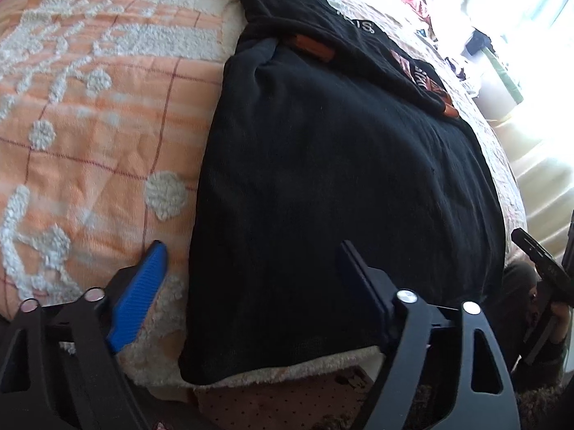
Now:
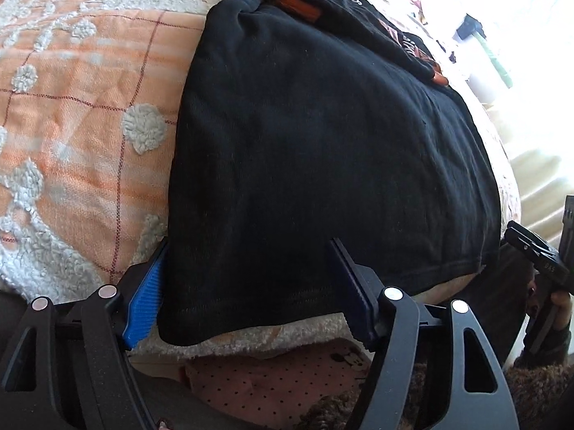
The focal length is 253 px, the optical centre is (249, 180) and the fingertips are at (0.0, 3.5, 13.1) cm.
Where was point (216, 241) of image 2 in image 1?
[233, 302]
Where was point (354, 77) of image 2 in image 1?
[366, 130]
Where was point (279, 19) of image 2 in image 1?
[294, 70]
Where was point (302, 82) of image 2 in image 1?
[316, 143]
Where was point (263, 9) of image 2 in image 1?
[278, 55]
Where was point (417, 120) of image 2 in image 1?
[426, 168]
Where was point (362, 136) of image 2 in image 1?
[372, 194]
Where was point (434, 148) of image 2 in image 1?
[441, 193]
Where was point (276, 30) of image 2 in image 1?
[291, 84]
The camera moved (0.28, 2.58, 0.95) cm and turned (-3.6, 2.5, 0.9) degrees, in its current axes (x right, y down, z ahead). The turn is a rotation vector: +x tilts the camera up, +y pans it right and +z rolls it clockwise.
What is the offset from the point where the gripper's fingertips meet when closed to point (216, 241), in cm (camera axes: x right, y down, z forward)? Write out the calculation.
Match in image 1: (233, 302)
Lens distortion: too large to triangulate
Estimated depth: about 10.1 cm
Right of the camera = (x - centre x) * depth / focal length = (216 - 249) * 10.1 / 253 = -1.3 cm
Down from the camera = (y - centre y) * depth / focal length = (241 - 180) * 10.1 / 253 = 2.4 cm
From the fingertips = (right, down, depth) - fingertips = (-1.3, 2.4, 10.1) - (0.0, 3.5, 13.1) = (-1.3, -1.1, -3.0) cm
Would closing now pinch that exact spot? maybe
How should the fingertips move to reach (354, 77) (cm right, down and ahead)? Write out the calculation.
Match in image 1: (366, 130)
Lens distortion: too large to triangulate
Estimated depth: about 15.5 cm
Right of the camera: about 7.3 cm
Down from the camera: about -7.1 cm
From the fingertips = (right, down, depth) - fingertips = (7.3, -7.1, 15.5) - (0.0, 3.5, 13.1) = (7.3, -10.6, 2.4) cm
Would closing now pinch that exact spot? no
